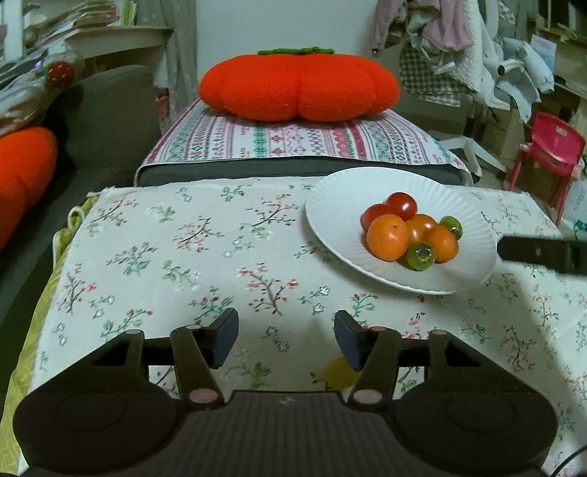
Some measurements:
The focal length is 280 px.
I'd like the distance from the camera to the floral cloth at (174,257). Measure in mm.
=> 269 mm
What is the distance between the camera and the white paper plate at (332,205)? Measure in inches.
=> 11.9 in
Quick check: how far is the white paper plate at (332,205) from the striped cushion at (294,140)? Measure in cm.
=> 15.2 cm
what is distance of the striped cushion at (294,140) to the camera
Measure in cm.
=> 39.9 cm
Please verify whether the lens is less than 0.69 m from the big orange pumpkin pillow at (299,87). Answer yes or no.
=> yes
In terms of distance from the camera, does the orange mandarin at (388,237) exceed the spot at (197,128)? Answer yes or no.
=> no
